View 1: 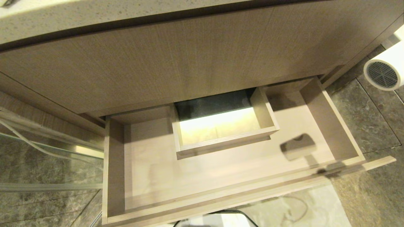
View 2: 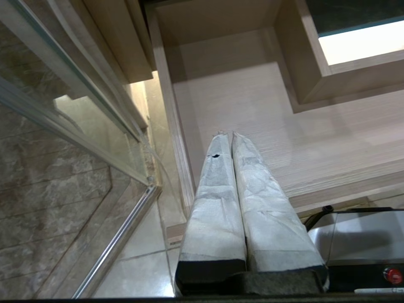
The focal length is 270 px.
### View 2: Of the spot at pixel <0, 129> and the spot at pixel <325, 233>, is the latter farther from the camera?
No

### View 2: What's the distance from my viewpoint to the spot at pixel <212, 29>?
Estimated at 53.0 centimetres.

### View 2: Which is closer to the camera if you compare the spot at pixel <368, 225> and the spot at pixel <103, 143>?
The nearer one is the spot at pixel <103, 143>.

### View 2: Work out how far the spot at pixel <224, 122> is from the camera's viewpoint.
I'd estimate 52.2 centimetres.

